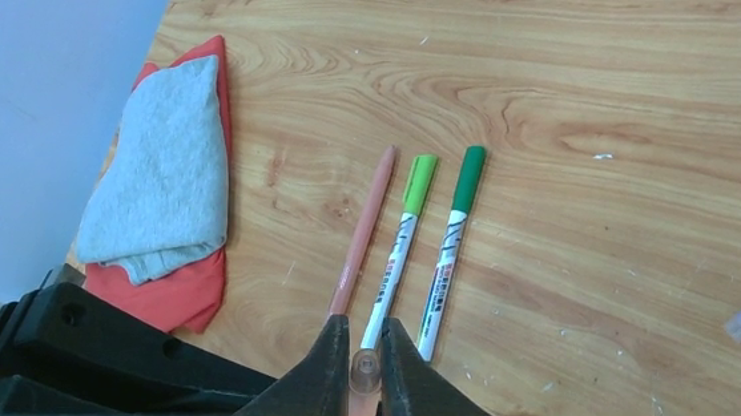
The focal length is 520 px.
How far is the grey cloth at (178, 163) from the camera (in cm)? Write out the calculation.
Real size ≈ 22.1 cm
Edge pixels: (133, 282), (217, 64)
Apparent size = sqrt((217 - 133)^2 + (282 - 64)^2) = 234 px
Distance from the camera = focal length * real size / apparent size = 520 * 22.1 / 234 = 49.1 cm
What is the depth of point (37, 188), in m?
0.647
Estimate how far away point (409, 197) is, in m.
0.337
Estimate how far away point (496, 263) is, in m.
0.303
